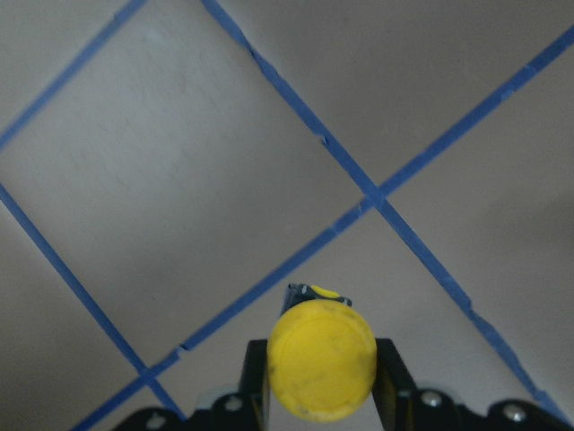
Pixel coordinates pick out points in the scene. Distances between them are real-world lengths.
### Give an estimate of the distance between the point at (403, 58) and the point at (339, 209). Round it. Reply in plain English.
The distance separating the point at (403, 58) and the point at (339, 209) is roughly 12 cm.

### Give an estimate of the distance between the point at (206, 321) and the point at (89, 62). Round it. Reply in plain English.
The distance separating the point at (206, 321) and the point at (89, 62) is roughly 23 cm.

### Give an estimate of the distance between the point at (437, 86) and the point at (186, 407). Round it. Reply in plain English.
The distance separating the point at (437, 86) and the point at (186, 407) is roughly 32 cm.

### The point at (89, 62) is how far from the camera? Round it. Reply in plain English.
The distance from the camera to the point at (89, 62) is 34 cm.

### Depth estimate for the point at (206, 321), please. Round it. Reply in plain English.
Measured from the camera, the point at (206, 321) is 34 cm away.

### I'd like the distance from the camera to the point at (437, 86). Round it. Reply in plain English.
Seen from the camera, the point at (437, 86) lies at a depth of 30 cm.

